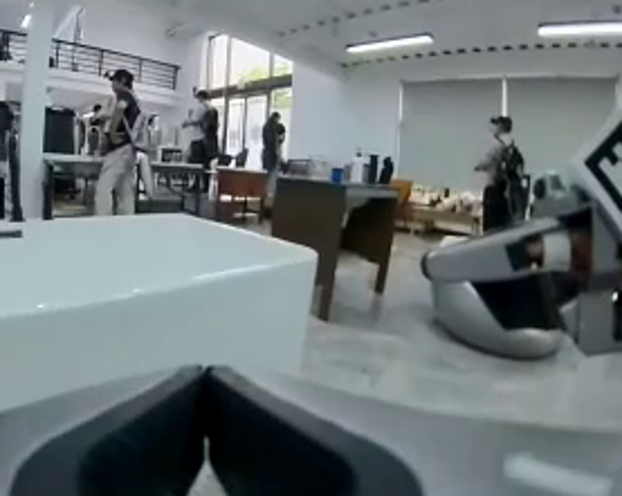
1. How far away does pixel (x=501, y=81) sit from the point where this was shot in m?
Close to 4.28 meters.
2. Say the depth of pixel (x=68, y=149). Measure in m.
About 2.59 meters.
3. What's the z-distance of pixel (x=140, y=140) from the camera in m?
2.39 meters from the camera.
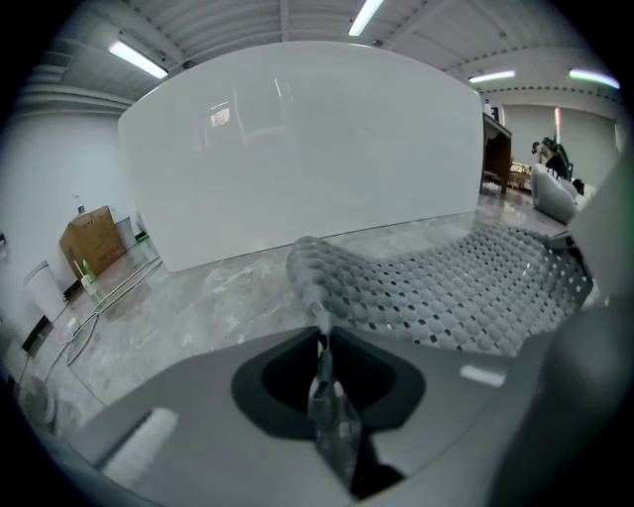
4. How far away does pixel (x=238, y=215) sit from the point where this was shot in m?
Close to 0.35 meters.
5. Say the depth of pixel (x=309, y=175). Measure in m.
About 0.34 meters.
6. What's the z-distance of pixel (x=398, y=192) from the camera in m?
0.40 meters from the camera.
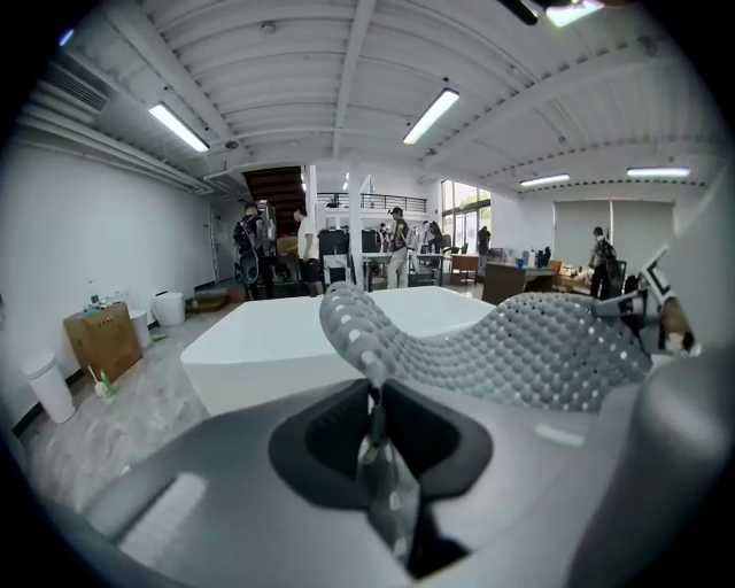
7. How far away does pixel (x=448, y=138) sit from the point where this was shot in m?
Close to 2.11 meters.
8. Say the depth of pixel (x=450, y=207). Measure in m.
About 5.09 meters.
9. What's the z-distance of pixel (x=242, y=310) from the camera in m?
0.86 meters from the camera.
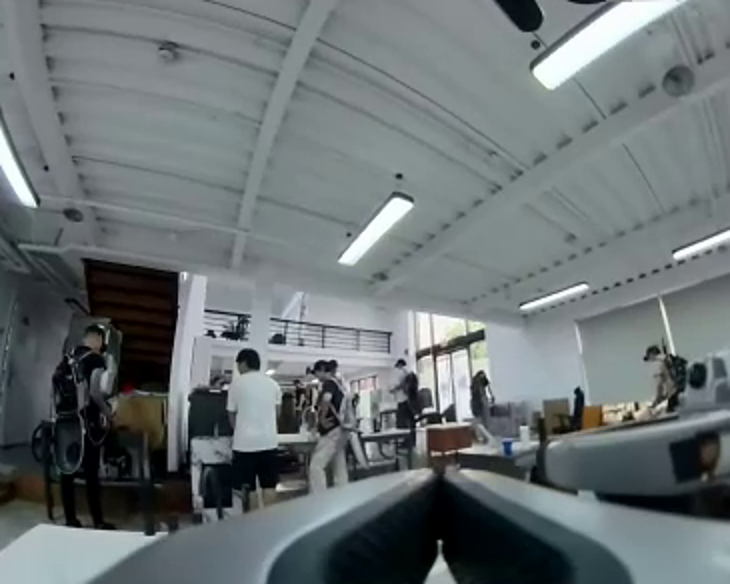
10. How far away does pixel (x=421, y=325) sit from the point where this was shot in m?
Close to 5.32 meters.
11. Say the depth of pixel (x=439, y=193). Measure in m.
About 2.46 meters.
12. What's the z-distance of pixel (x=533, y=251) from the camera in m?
3.16 meters from the camera.
